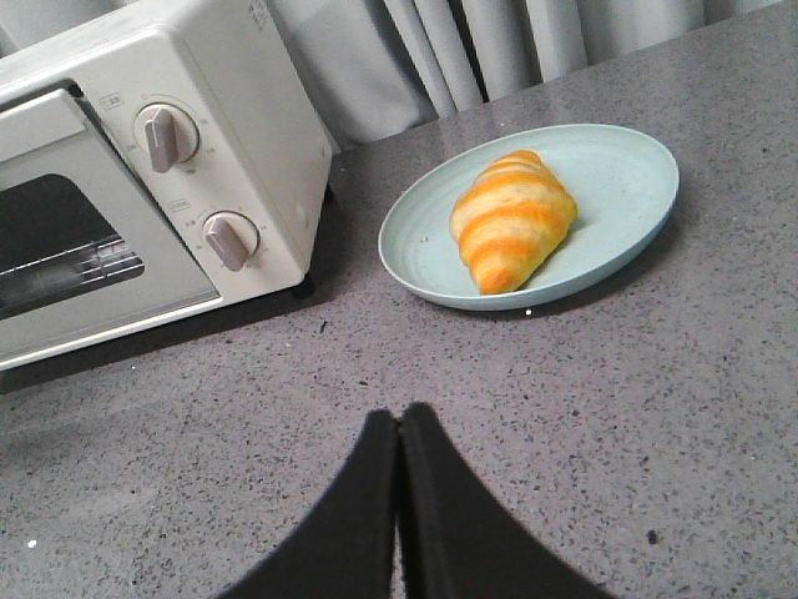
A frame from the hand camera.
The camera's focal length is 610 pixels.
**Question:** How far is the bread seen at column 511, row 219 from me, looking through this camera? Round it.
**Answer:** Around 37cm

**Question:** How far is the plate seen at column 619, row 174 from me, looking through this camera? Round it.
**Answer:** Around 43cm

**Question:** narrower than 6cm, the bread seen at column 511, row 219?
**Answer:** No

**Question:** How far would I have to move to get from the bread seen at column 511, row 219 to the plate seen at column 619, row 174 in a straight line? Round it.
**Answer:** Around 11cm

